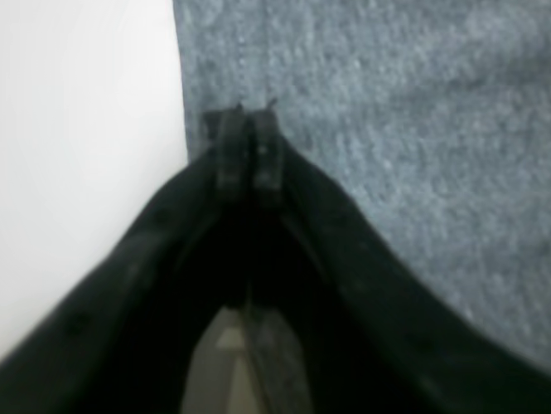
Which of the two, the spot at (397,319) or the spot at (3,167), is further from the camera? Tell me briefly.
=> Probably the spot at (3,167).
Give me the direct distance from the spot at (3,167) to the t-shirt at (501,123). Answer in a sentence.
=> It comes to 14.4 centimeters.
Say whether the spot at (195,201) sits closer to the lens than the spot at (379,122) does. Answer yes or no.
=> yes
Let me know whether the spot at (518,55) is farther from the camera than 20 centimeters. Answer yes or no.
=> no
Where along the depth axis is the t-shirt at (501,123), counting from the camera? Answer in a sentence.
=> I'd estimate 13.1 centimeters.
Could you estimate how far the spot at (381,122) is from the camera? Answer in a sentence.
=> It's 12.8 centimeters away.
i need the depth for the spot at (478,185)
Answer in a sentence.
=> It's about 13.4 centimeters away.
